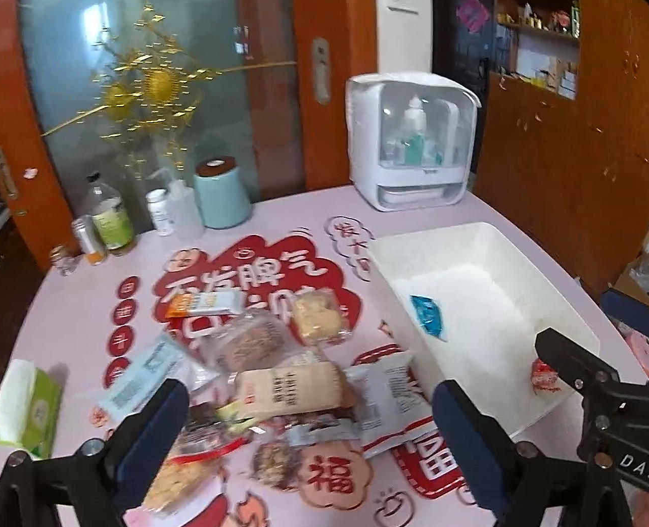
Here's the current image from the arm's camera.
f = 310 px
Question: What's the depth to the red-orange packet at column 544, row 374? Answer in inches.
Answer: around 12.4 in

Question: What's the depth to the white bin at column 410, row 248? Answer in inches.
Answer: around 18.6 in

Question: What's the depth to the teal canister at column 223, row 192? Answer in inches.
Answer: around 23.5 in

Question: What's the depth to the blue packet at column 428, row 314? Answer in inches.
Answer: around 16.6 in

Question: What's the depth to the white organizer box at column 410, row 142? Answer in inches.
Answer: around 24.2 in

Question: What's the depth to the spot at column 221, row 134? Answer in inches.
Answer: around 25.7 in

